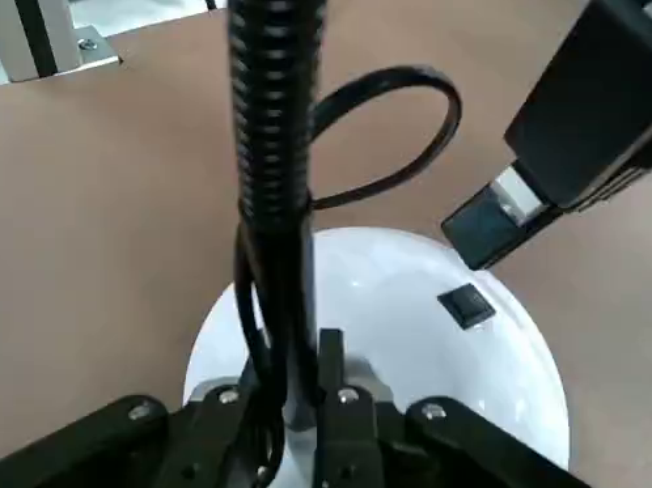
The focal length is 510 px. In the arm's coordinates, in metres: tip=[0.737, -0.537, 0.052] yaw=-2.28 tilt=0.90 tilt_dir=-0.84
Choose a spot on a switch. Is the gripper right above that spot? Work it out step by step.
Switch: pixel (468, 308)
Spot straight below the gripper: (289, 409)
Gap right in the image ≈ 0.067 m
Gap up in the image ≈ 0.037 m
Image right, in the arm's axes = (cos(yaw), sin(yaw)) = (cos(-2.28), sin(-2.28)) = (-0.651, -0.759)
Image up, in the arm's axes = (-sin(yaw), cos(yaw)) = (0.759, -0.651)
Move = gap right × image right + gap up × image up = 0.067 × (-0.651, -0.759) + 0.037 × (0.759, -0.651) = (-0.016, -0.075) m
New position = tip + move = (0.737, -0.537) + (-0.016, -0.075) = (0.721, -0.612) m
Length of the move = √((-0.016)² + (-0.075)²) = 0.077 m
Lined up (within 0.02 m)? 0.077 ≥ 0.02, so no
